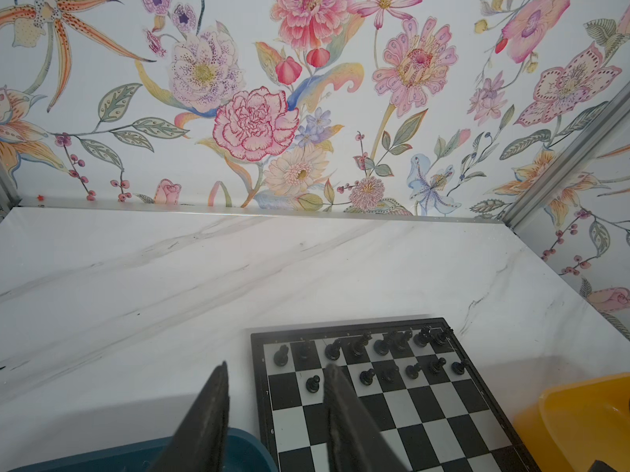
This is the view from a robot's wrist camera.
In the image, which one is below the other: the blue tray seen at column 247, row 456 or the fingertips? the blue tray seen at column 247, row 456
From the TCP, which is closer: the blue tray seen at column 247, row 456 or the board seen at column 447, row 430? blue tray
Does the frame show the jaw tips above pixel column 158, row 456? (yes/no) yes
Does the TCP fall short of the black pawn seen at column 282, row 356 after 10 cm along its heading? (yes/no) yes
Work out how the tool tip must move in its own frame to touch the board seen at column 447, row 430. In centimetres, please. 20.6 to the right; 25.4 down; 11.9 forward
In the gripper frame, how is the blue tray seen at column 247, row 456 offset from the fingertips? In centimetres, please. 2.5 to the left; 19.9 down; 7.1 forward
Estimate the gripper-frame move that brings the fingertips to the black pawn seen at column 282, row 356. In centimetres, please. 0.9 to the right; 19.3 down; 16.8 forward
